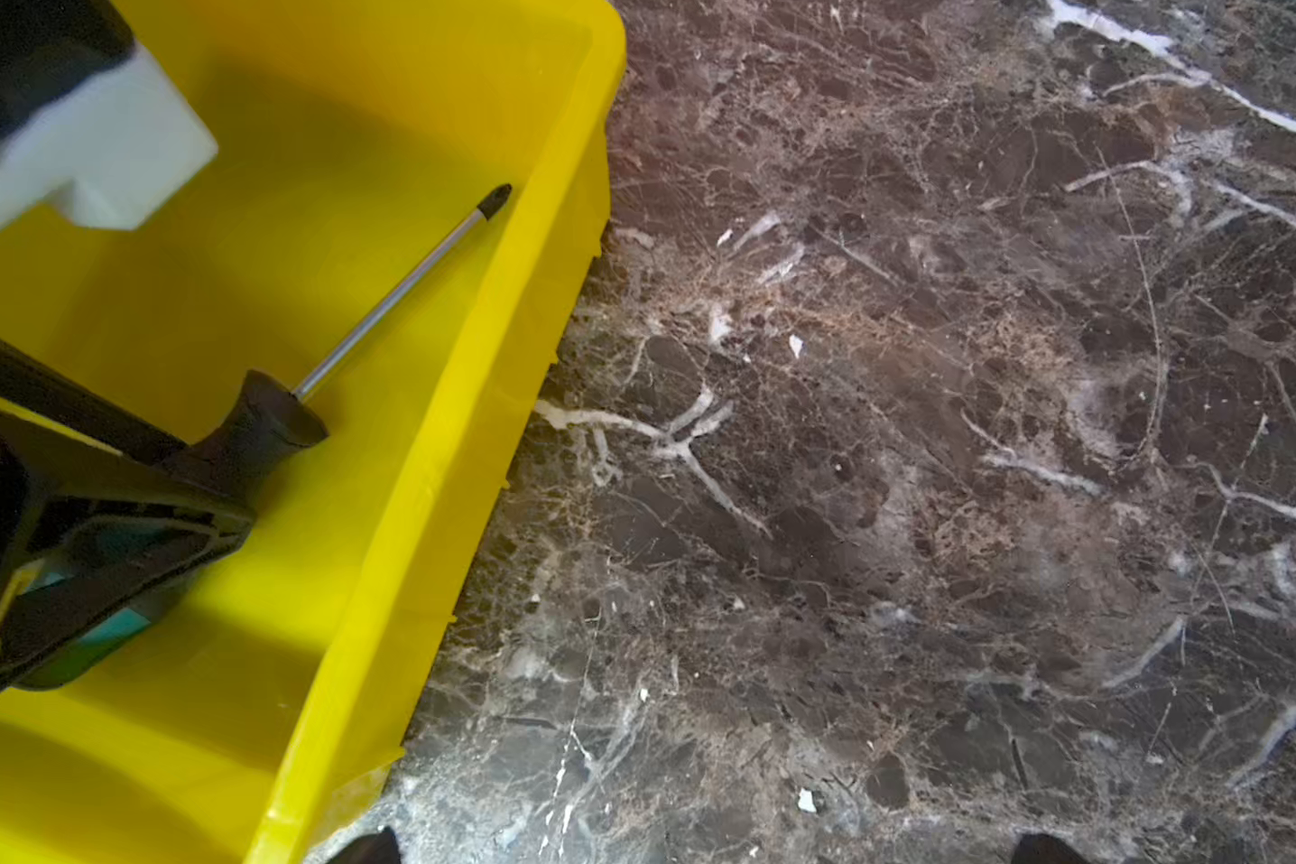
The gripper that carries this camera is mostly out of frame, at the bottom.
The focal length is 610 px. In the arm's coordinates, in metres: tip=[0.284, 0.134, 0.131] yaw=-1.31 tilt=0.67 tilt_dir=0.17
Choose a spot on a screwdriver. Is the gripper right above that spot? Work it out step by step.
Screwdriver: at (271, 426)
Where the gripper would land: (679, 740)
Offset right in the picture: about -0.125 m
Offset up in the picture: about 0.089 m
Picture right, in the arm's axes = (cos(yaw), sin(yaw)) = (cos(-1.31), sin(-1.31)) = (0.258, -0.966)
Picture up, in the arm's axes = (-sin(yaw), cos(yaw)) = (0.966, 0.258)
Move = offset right * picture right + offset up * picture up = -0.125 * (0.258, -0.966) + 0.089 * (0.966, 0.258) = (0.054, 0.144) m
Target = tip + move = (0.284, 0.134) + (0.054, 0.144) = (0.338, 0.278) m
Length of the move = sqrt(0.054^2 + 0.144^2) = 0.154 m
Lined up (within 0.02 m)? 0.154 >= 0.02, so no
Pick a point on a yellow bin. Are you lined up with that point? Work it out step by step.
Yellow bin: at (115, 813)
Where the gripper would land: (679, 740)
Offset right in the picture: about -0.139 m
Offset up in the picture: about -0.008 m
Picture right, in the arm's axes = (cos(yaw), sin(yaw)) = (cos(-1.31), sin(-1.31)) = (0.258, -0.966)
Picture up, in the arm's axes = (-sin(yaw), cos(yaw)) = (0.966, 0.258)
Move = offset right * picture right + offset up * picture up = -0.139 * (0.258, -0.966) + (-0.008) * (0.966, 0.258) = (-0.044, 0.132) m
Target = tip + move = (0.284, 0.134) + (-0.044, 0.132) = (0.240, 0.266) m
Length of the move = sqrt((-0.044)^2 + 0.132^2) = 0.139 m
Lined up (within 0.02 m)? 0.139 >= 0.02, so no
